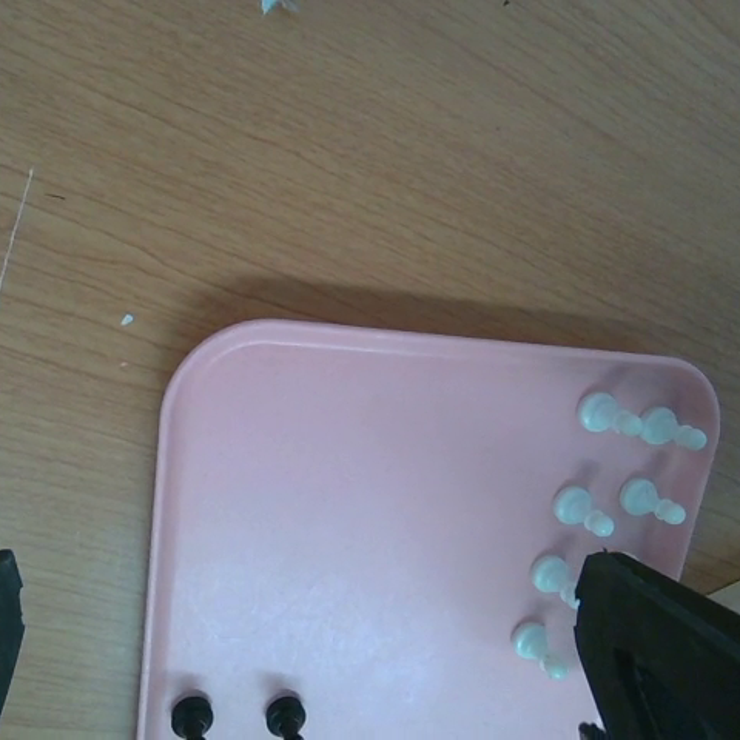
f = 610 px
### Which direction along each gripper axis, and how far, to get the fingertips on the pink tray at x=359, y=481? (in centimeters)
Right: 2.3 centimeters / down: 5.9 centimeters / forward: 11.4 centimeters

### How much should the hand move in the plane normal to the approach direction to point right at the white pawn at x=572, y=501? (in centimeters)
Right: 10.9 centimeters / down: 7.6 centimeters

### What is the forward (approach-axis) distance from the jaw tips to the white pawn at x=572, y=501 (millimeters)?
124 millimeters

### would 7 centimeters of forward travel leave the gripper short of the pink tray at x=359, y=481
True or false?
True

